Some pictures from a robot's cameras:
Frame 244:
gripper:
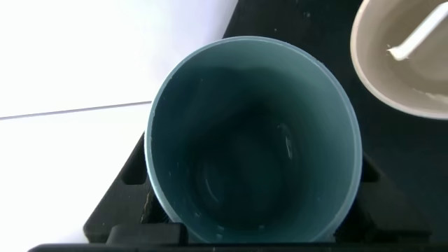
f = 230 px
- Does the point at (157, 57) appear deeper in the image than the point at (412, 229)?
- Yes
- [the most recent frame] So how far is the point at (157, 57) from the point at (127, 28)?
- About 5 cm
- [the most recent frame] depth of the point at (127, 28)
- About 28 cm
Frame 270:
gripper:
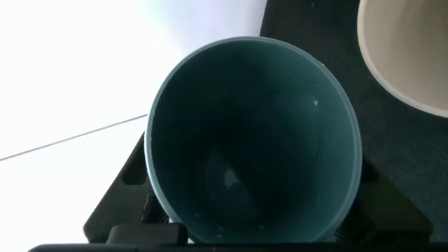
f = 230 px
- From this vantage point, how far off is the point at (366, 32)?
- About 11 cm
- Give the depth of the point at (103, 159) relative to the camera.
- About 40 cm
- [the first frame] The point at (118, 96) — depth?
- About 34 cm
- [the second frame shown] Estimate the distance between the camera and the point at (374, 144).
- About 21 cm
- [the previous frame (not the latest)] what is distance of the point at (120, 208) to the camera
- About 7 cm
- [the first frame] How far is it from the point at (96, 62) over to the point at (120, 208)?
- About 29 cm
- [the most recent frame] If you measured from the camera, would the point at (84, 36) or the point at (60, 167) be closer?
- The point at (84, 36)
